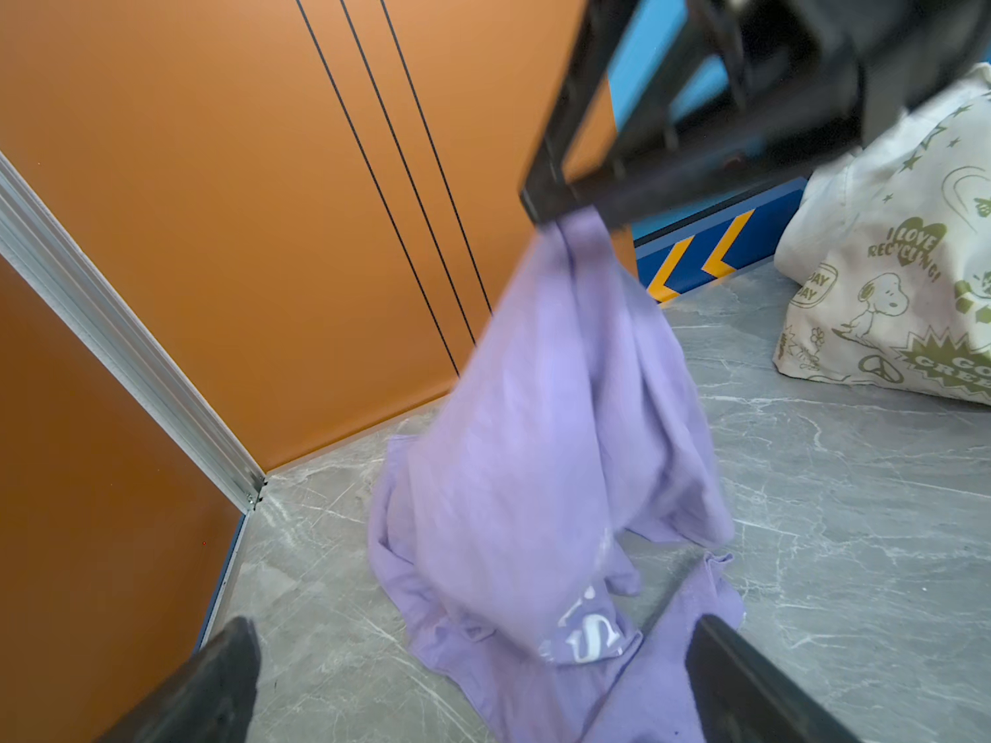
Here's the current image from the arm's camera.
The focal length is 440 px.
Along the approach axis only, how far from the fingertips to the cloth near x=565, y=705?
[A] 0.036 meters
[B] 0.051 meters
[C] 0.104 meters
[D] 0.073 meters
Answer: [C]
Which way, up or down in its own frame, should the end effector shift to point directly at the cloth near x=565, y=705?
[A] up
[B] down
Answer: [B]
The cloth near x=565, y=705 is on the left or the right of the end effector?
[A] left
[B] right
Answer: [B]
